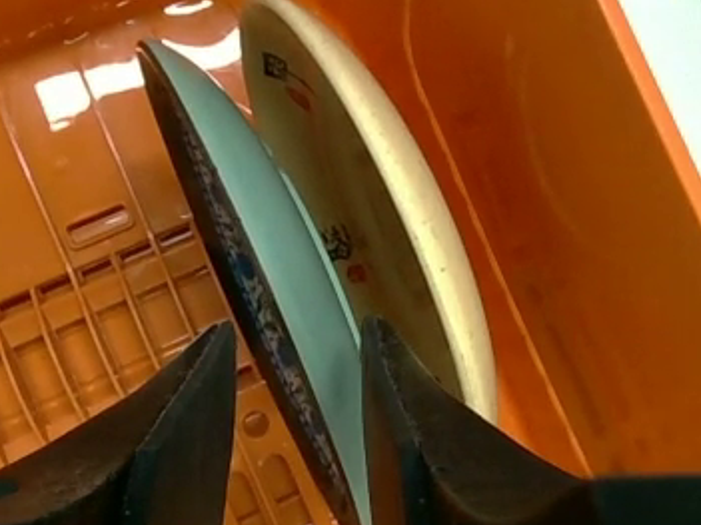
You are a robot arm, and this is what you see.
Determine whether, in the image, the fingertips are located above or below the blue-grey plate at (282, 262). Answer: below
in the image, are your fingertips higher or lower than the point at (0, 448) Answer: higher
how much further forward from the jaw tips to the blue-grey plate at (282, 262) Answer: 0.5 inches
